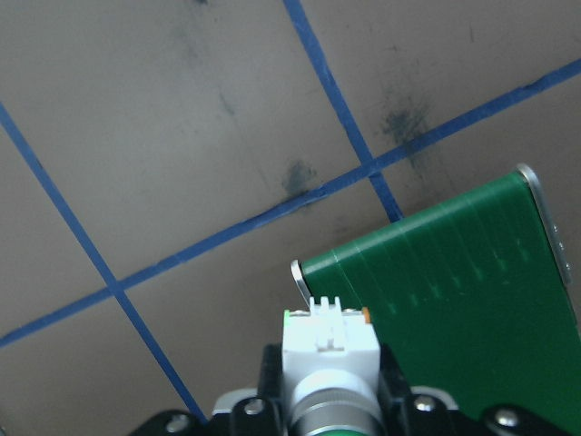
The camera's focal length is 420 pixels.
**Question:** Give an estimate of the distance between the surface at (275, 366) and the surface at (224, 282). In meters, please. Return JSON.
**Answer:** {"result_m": 0.222}

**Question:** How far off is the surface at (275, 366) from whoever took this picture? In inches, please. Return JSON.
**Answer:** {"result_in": 5.4}

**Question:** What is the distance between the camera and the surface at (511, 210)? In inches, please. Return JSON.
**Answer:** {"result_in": 10.1}

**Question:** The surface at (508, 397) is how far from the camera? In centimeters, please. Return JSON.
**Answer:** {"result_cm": 29.2}

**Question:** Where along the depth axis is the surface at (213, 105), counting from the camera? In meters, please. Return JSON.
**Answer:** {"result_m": 0.316}

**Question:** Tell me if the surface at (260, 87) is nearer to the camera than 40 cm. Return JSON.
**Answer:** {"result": true}

